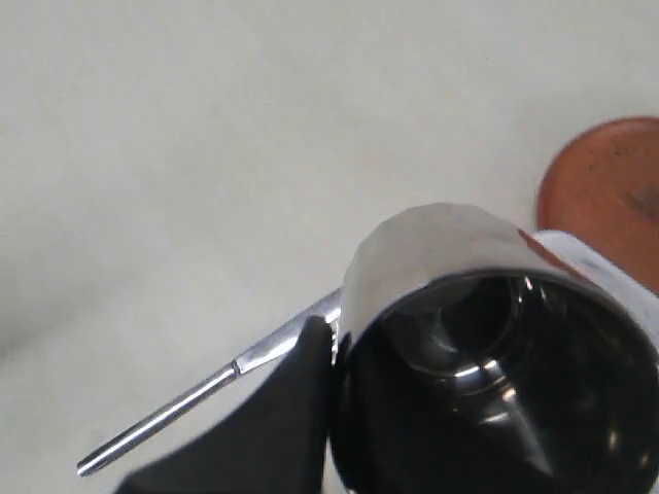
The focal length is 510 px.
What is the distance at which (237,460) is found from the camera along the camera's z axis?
60mm

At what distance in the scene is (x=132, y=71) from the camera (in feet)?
1.38

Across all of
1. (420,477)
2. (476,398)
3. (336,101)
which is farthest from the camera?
(336,101)

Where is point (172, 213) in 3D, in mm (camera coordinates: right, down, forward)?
(-115, -10, 373)

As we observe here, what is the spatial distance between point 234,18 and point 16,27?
19.6 centimetres

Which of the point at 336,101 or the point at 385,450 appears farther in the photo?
the point at 336,101

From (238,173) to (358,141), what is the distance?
93mm

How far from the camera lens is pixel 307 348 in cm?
9.8

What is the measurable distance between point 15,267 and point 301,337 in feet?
1.14

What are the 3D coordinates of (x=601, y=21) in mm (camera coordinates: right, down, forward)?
(208, -157, 389)

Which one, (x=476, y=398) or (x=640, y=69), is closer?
(x=476, y=398)

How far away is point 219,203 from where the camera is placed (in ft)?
1.22

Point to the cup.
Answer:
(444, 256)

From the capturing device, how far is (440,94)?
1.259 ft

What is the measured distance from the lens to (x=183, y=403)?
325 mm

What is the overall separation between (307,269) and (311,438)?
10.93 inches

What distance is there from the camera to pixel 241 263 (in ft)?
1.17

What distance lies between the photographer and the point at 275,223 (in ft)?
1.19
